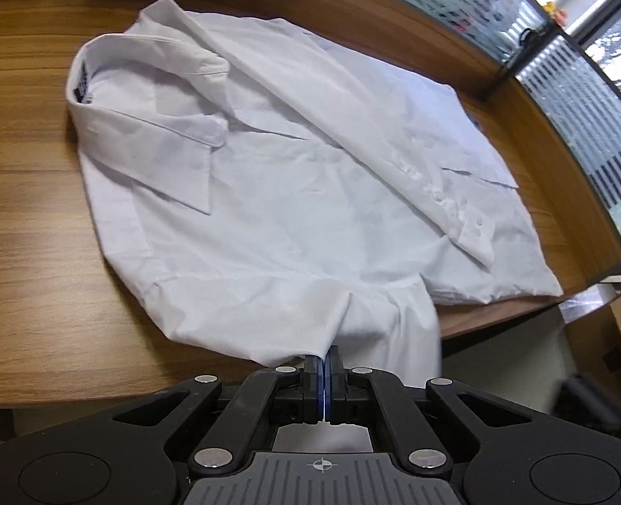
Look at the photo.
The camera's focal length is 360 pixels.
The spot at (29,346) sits 6.5 inches from the camera.
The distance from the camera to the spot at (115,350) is 7.6 inches.
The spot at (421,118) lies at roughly 21.9 inches from the camera.
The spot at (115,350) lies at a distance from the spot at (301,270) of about 5.9 inches.
